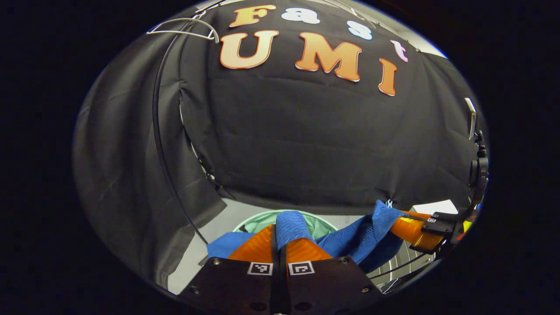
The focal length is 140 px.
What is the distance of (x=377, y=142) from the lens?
726 millimetres

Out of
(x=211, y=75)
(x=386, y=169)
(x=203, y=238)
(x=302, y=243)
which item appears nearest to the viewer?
(x=302, y=243)

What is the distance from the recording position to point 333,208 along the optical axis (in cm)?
106.0

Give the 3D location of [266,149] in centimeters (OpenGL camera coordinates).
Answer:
(-7.4, 6.5, -84.0)

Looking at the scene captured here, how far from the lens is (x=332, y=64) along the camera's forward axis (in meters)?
0.532

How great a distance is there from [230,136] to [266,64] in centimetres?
52.7

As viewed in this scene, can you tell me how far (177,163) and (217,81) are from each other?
0.621 m

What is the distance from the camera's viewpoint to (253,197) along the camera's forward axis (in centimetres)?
104.5

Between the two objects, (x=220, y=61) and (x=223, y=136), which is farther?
(x=223, y=136)

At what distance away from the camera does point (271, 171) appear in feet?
3.007

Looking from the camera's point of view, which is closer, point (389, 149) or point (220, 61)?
point (220, 61)

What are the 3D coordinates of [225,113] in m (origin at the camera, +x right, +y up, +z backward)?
(-0.315, 0.310, -0.743)

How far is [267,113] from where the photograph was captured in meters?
0.720

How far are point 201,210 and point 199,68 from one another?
3.448 feet

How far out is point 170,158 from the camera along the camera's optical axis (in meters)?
0.659

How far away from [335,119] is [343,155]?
0.258 meters

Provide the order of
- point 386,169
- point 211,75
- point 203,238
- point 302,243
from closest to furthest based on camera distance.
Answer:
point 302,243 < point 203,238 < point 211,75 < point 386,169

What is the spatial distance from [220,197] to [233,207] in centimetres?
16.4

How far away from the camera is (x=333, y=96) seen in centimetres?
63.2

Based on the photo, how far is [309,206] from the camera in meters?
1.043

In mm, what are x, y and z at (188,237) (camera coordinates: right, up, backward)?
(-563, -551, -600)

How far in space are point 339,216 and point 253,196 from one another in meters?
0.799

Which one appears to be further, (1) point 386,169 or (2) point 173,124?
(1) point 386,169
